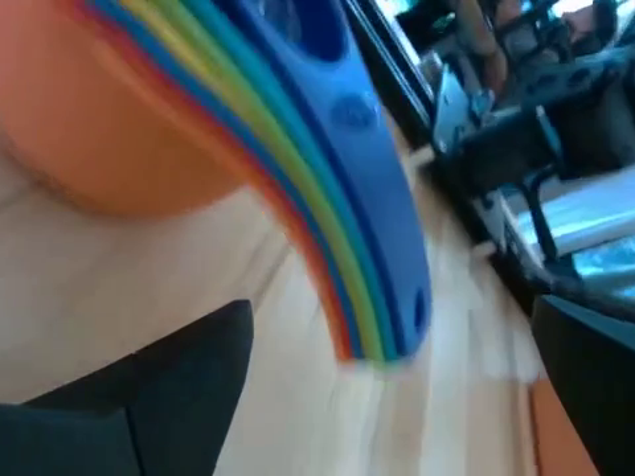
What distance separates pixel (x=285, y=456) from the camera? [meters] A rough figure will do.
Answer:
0.14 m
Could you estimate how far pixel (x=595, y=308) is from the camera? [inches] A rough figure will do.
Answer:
17 in
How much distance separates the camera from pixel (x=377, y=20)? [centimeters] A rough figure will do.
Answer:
37 cm
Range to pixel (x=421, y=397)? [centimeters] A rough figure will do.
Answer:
22 cm
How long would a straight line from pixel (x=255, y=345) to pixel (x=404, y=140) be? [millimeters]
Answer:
251 mm
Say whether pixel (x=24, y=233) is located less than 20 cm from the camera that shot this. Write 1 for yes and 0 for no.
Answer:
1
